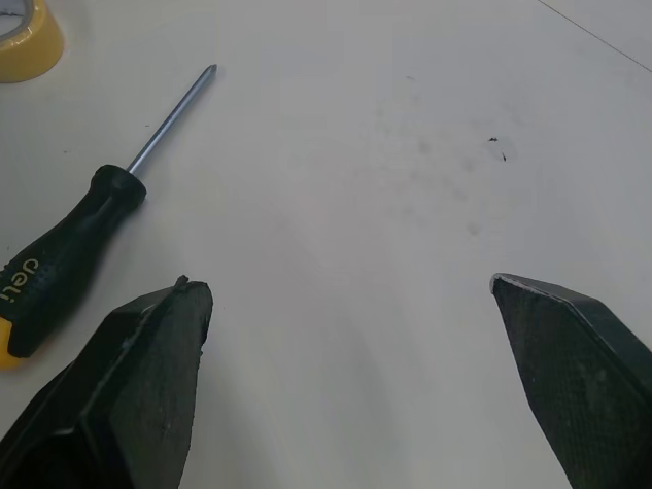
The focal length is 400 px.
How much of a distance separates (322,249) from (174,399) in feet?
0.378

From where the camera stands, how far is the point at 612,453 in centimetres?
6.0

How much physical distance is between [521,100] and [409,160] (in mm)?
84

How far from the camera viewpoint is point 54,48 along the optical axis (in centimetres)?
18.7

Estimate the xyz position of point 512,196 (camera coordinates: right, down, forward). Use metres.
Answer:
(0.097, -0.025, 0.211)

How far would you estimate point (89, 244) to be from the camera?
0.155 m

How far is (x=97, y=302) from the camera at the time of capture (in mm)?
162

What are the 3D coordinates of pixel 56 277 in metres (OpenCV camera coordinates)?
(-0.098, 0.012, 0.146)

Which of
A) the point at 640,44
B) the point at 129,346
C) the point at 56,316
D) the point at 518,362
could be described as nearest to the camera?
the point at 129,346

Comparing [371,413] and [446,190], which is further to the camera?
[446,190]

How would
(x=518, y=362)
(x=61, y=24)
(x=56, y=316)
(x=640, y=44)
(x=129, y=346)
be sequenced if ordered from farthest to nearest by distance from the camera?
(x=640, y=44) → (x=61, y=24) → (x=56, y=316) → (x=518, y=362) → (x=129, y=346)

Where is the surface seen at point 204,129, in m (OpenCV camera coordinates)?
(-0.057, -0.054, 0.190)

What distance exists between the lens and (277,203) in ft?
0.608

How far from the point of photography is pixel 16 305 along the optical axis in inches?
5.48

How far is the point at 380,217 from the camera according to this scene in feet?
0.635

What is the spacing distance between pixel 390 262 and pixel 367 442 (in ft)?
0.250

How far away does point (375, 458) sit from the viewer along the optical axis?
152mm

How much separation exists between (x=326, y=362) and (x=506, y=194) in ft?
0.422

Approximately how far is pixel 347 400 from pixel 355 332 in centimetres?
2.8

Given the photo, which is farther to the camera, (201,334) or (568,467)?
(201,334)

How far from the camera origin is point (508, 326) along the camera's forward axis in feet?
0.306

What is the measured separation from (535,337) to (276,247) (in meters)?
0.118
